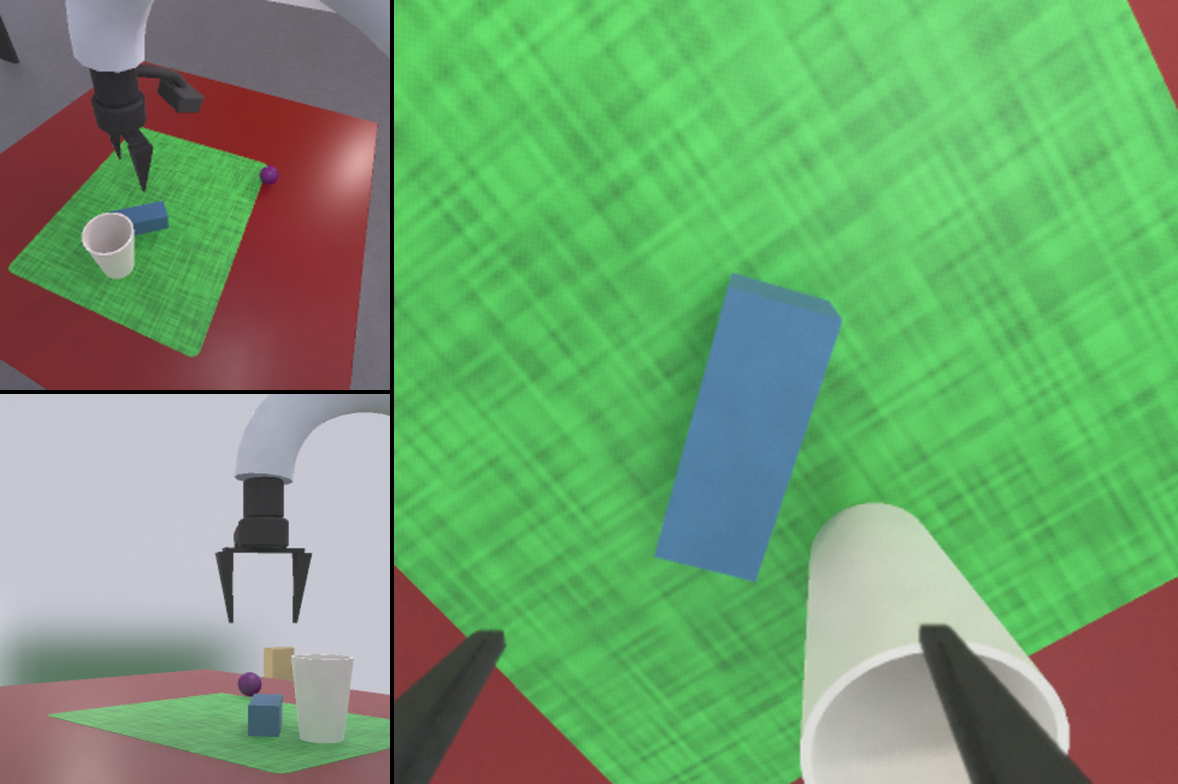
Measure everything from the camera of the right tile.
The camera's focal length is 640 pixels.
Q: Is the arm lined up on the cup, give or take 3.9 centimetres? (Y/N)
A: N
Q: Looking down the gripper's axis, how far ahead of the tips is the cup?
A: 5.1 centimetres
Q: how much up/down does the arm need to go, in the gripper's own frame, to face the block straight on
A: up 0.7 centimetres
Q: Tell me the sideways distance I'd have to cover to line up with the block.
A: right 0.6 centimetres
